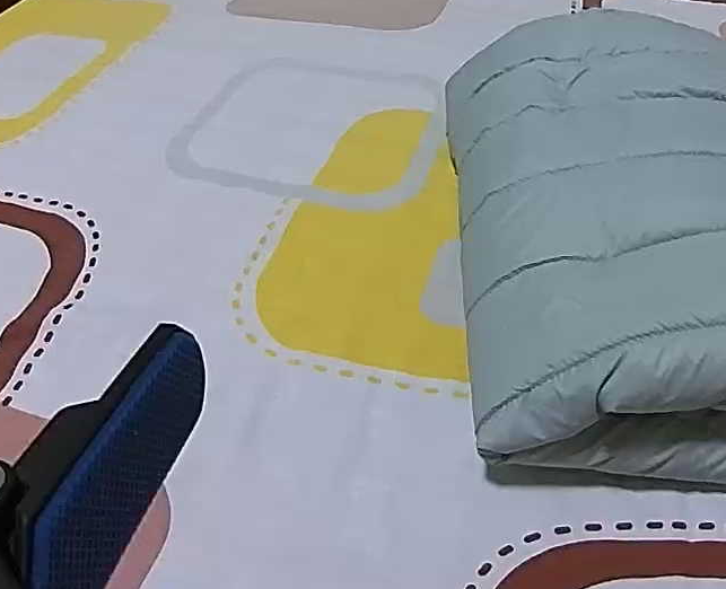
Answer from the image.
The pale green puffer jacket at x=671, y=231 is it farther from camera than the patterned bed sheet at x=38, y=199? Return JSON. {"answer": false}
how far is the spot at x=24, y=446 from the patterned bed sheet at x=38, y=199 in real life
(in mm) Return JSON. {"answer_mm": 177}
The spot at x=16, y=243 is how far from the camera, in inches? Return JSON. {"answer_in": 15.0}
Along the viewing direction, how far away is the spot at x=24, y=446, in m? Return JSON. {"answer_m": 0.292}
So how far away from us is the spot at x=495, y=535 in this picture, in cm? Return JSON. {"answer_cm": 26.4}
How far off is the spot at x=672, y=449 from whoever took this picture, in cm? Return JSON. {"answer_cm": 25.6}
